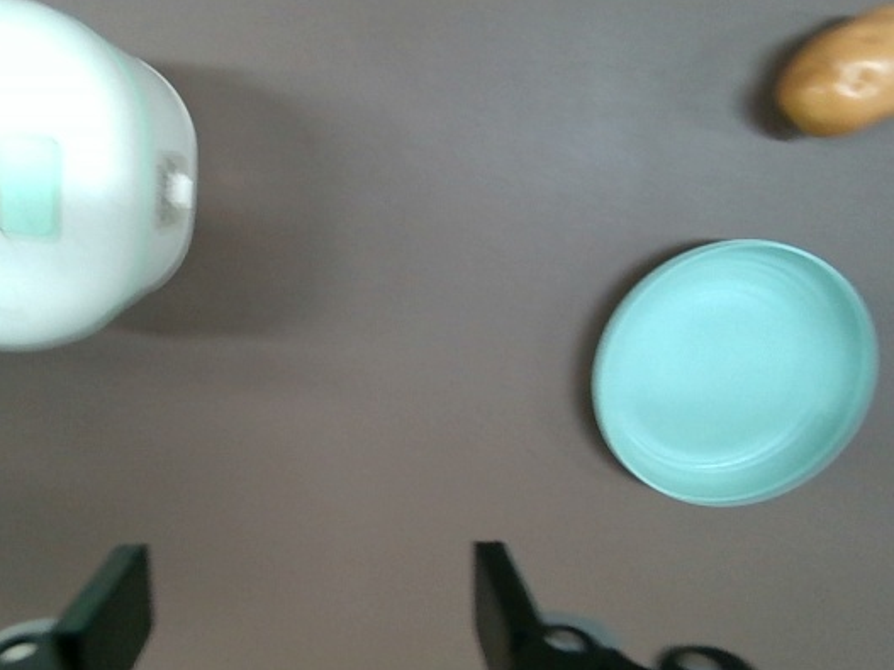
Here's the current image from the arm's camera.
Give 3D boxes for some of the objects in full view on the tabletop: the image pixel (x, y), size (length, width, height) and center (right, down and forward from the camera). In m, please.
1. turquoise plate: [735, 372]; [0.198, 0.196, 0.021]; [0.207, 0.029, 0.515] m

